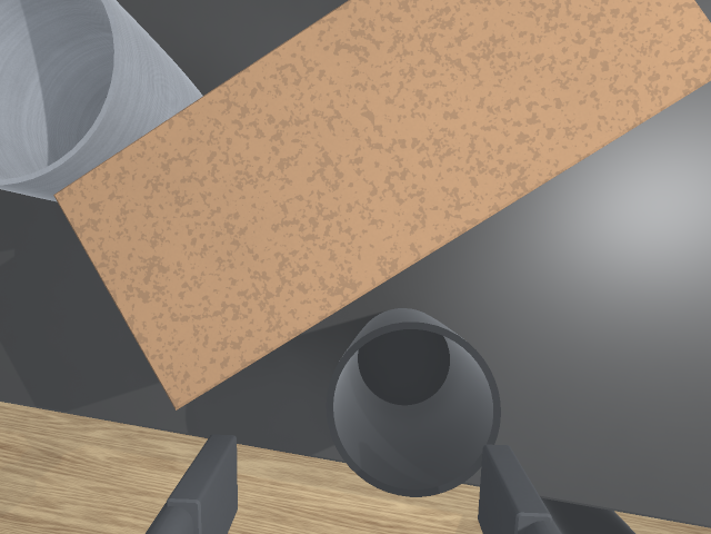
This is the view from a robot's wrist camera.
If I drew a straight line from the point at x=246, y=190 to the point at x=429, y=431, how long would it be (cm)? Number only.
14
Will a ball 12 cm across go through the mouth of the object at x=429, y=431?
No.
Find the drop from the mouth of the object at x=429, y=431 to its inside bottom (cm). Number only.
10
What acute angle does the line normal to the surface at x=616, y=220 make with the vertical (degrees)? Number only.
0
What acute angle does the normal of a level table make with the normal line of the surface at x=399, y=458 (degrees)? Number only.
89
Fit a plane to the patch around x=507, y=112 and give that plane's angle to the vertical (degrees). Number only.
90
